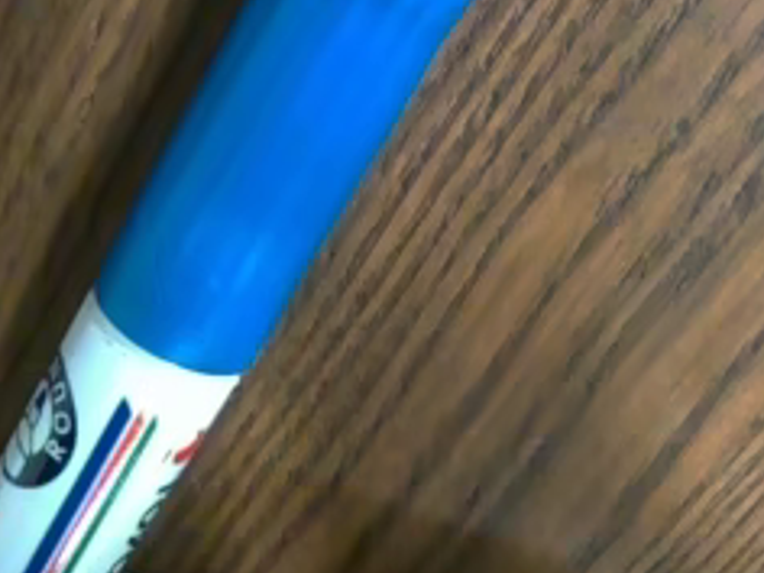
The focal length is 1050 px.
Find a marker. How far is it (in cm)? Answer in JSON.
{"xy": [351, 11], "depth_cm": 7.6}
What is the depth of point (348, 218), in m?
0.095
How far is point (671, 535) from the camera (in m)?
0.104
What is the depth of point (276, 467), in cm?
10.6
